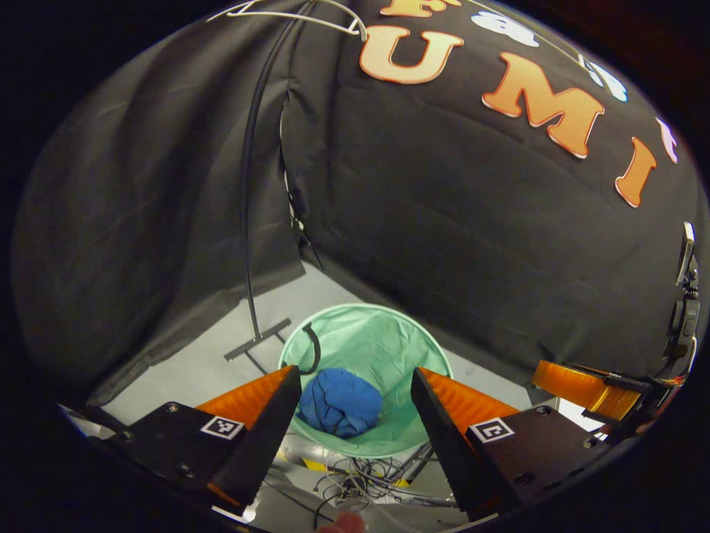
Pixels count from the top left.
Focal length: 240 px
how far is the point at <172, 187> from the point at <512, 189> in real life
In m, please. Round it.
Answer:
0.98 metres
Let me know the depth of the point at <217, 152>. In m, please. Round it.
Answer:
0.56 metres
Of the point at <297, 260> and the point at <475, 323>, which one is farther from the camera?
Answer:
The point at <297, 260>
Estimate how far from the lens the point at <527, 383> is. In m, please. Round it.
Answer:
0.78 metres
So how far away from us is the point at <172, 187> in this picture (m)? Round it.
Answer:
0.48 metres
